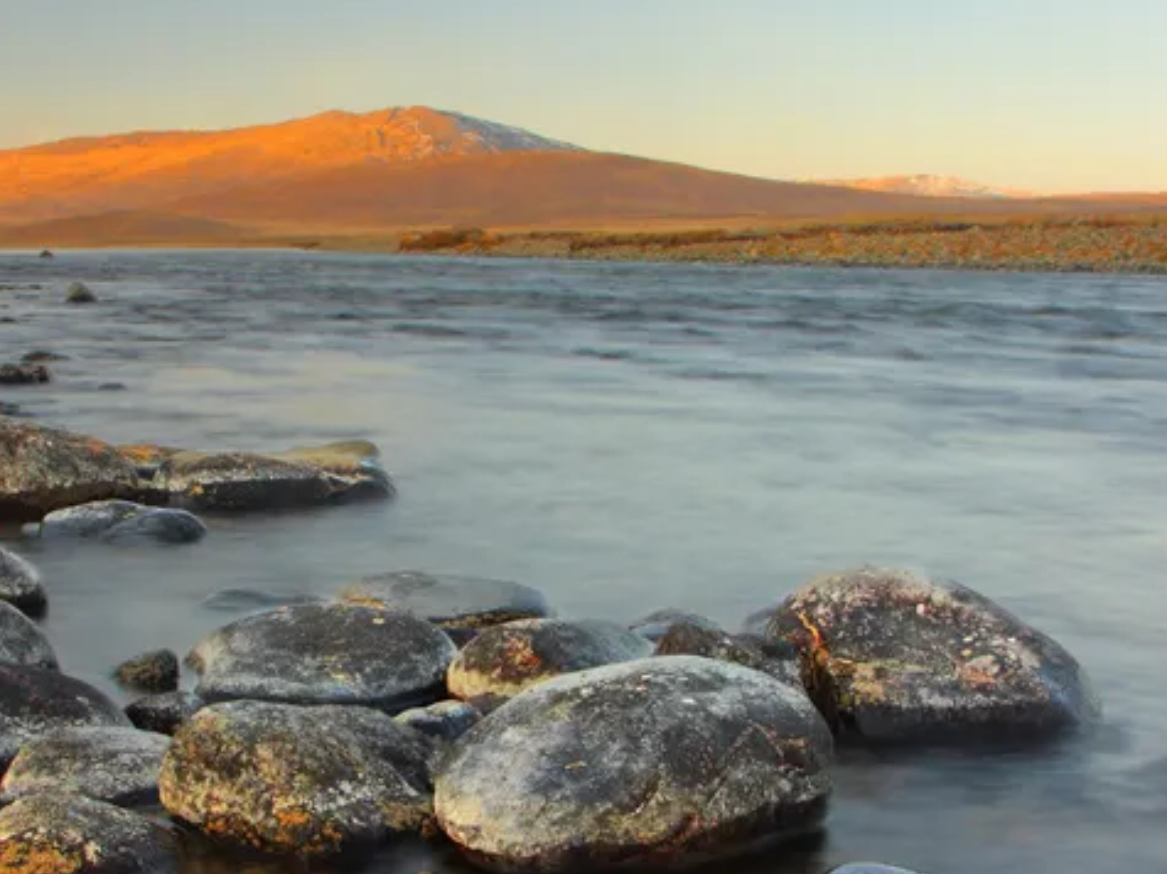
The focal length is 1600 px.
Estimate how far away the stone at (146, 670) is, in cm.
605.5
